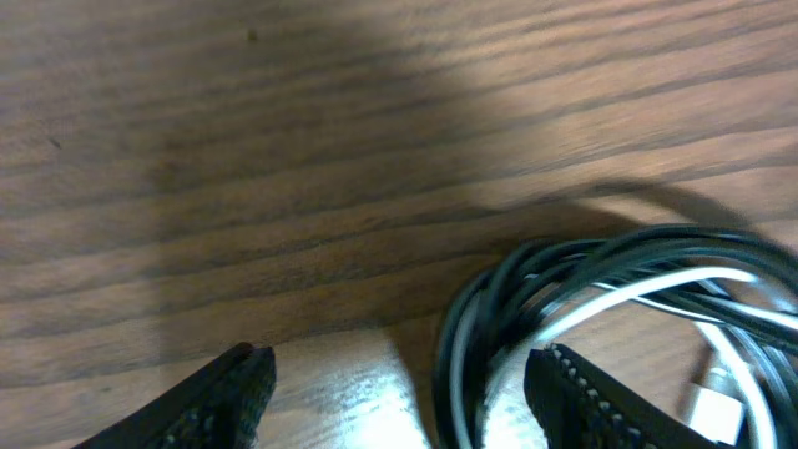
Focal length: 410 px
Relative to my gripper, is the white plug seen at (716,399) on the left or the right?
right
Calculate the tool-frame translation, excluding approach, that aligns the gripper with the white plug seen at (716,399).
10.1 cm right and 3.4 cm down
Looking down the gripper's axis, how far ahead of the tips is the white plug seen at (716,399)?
2.0 cm
